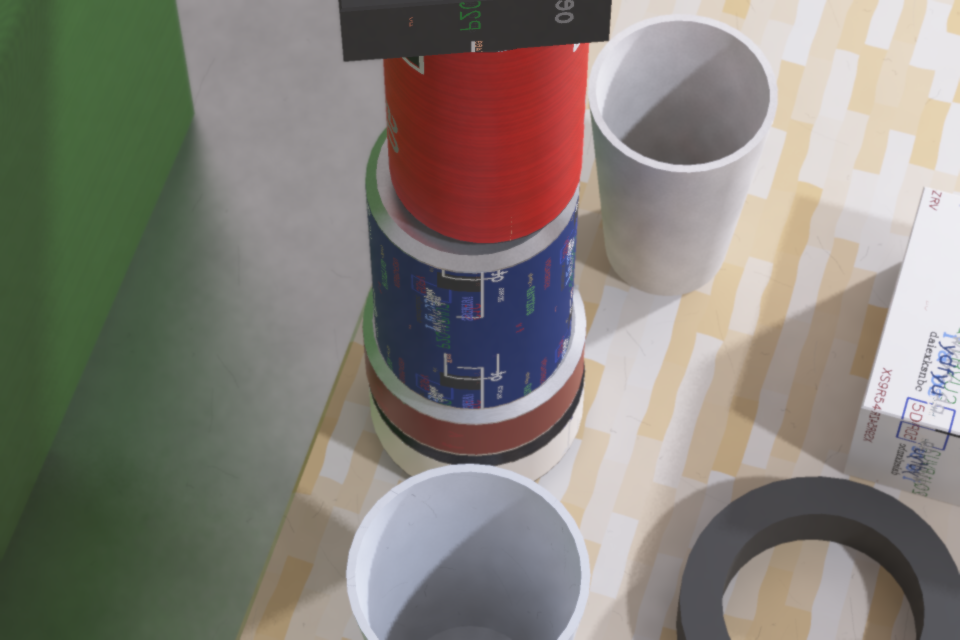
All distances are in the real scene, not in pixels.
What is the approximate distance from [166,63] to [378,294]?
0.985m

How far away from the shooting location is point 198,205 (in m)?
2.009

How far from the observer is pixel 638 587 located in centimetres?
106.5

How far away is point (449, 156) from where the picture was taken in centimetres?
88.2

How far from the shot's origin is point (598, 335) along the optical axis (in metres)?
1.119

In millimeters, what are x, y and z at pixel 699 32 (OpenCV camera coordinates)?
(85, -111, 1062)

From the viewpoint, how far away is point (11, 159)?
1.673 m

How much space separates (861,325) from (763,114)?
0.116 meters

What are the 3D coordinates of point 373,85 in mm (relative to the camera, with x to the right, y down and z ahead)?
(-80, -175, 2060)

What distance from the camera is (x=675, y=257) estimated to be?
1094 mm

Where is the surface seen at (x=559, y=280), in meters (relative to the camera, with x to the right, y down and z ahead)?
(0.028, -0.014, 0.968)

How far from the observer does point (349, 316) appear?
1964 mm

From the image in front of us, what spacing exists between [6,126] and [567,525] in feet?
2.573

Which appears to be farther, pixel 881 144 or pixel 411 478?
pixel 881 144

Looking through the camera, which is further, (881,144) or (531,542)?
(881,144)

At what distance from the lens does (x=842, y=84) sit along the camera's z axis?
1179mm

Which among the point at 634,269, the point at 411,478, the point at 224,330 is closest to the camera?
the point at 411,478

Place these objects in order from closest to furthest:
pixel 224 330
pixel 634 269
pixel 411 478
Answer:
pixel 411 478 → pixel 634 269 → pixel 224 330

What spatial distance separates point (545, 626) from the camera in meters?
1.015

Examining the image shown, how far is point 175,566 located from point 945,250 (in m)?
0.909

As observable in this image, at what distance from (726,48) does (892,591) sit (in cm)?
21.9

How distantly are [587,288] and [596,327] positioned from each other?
19mm
